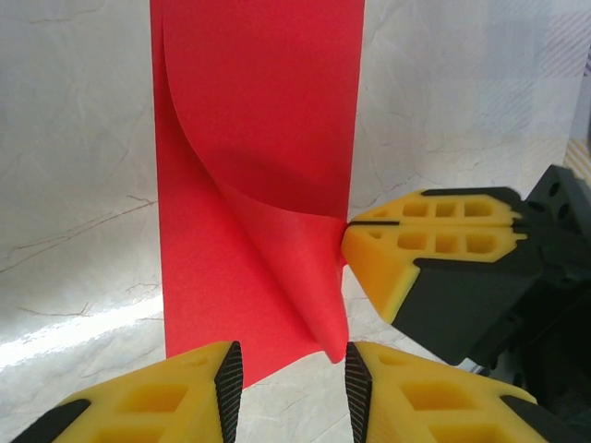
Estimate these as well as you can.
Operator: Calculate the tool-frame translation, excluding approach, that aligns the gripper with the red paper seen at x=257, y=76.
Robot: 0.5 in to the left; 2.5 in up
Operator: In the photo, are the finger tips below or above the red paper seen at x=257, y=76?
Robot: below
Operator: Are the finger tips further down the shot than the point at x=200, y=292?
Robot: yes
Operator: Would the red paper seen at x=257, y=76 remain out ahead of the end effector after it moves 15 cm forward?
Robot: no
